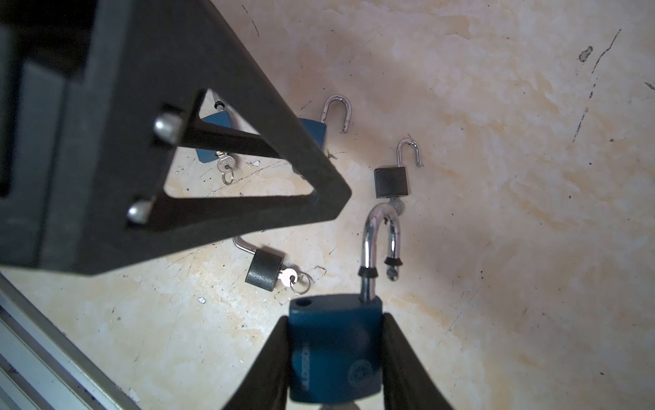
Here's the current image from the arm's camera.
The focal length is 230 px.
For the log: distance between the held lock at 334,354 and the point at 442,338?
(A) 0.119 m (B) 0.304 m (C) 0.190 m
C
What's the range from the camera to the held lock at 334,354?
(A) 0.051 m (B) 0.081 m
B
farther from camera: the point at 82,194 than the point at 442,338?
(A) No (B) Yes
A
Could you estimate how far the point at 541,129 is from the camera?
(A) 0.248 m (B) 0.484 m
A
